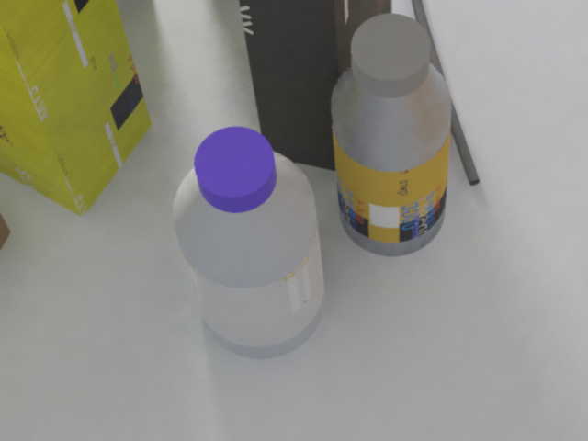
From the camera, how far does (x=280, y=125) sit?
689 mm

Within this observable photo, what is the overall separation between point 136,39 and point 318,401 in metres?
0.209

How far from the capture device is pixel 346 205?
671mm

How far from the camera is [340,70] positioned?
636mm

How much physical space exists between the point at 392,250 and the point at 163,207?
10.9 centimetres

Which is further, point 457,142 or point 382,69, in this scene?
point 457,142

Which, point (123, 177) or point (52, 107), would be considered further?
point (123, 177)

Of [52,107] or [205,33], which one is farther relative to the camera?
[205,33]

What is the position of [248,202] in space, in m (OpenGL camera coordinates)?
(-0.017, 0.007, -0.570)

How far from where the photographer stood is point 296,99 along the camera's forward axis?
0.664 metres

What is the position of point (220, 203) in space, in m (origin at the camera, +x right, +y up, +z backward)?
(-0.027, 0.006, -0.572)

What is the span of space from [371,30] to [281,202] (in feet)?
0.242

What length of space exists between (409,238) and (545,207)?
68 millimetres

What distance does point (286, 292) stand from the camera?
2.037 feet

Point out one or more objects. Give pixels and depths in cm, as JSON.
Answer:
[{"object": "bottle", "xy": [391, 138], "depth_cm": 60.3}]

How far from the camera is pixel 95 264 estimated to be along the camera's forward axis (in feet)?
2.303

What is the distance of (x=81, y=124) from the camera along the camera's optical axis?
0.664 m

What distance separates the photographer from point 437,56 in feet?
2.410
